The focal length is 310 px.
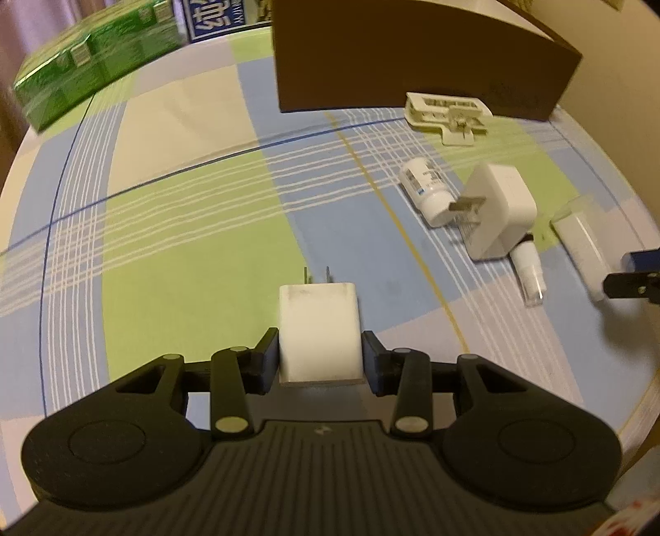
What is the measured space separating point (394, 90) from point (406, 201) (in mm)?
114

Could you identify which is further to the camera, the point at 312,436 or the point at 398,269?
the point at 398,269

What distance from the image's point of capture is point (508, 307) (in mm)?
169

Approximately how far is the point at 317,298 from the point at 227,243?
0.08 meters

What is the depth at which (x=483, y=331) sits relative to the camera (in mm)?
162

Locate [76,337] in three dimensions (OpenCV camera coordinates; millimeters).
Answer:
(-165, 50, 150)

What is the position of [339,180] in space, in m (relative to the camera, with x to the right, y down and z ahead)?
(0.010, -0.057, 0.210)

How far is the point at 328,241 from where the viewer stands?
187 mm

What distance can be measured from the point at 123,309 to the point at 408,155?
23.3 cm

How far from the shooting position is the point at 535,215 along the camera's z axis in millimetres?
142

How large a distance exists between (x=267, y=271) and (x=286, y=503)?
14.5 centimetres

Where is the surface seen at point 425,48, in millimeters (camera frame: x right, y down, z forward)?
(82, -174, 195)

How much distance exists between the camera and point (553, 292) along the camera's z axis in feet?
0.57

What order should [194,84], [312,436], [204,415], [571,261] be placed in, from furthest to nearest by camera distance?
1. [194,84]
2. [571,261]
3. [204,415]
4. [312,436]

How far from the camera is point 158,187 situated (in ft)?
0.67

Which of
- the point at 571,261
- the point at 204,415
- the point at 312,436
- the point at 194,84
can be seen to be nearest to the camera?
the point at 312,436

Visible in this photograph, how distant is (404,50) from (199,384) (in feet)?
0.85

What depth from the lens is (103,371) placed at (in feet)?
0.47

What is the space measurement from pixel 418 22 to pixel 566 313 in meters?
0.24

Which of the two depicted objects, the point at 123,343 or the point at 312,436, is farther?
the point at 123,343

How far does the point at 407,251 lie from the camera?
0.609 feet

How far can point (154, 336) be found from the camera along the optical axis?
15.5cm
